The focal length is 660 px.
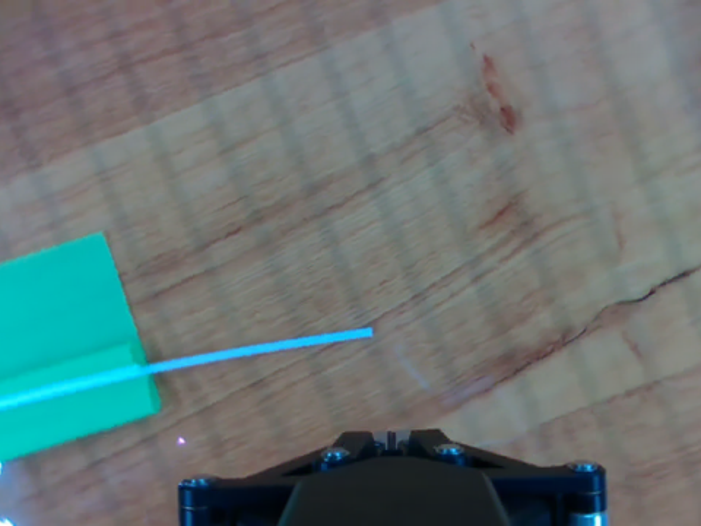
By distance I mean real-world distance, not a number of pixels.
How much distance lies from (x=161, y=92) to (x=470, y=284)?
233mm

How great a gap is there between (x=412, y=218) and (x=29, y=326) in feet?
0.85

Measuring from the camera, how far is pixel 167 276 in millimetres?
439

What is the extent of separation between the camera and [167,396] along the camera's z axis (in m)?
0.44

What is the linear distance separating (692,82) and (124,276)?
0.38 metres

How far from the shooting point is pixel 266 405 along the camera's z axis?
0.44m

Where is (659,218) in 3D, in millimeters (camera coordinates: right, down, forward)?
(196, -28, 407)

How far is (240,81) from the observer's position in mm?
428

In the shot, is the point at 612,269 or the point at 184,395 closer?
the point at 612,269

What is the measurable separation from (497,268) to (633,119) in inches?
4.95

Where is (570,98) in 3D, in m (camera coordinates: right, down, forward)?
(0.138, -0.103, 0.409)

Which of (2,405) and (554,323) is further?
(2,405)

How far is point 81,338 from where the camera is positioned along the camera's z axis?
0.45 meters

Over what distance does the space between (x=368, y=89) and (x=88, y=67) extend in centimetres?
17.9

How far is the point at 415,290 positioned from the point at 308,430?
0.382 feet

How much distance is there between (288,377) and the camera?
43.6cm

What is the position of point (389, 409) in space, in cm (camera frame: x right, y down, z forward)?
(2.5, 9.6, 43.1)

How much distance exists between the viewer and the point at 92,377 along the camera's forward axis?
44.1cm

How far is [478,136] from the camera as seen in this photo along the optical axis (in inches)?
16.36

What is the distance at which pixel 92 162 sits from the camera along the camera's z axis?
0.44 meters

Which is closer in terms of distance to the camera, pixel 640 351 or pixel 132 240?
pixel 640 351
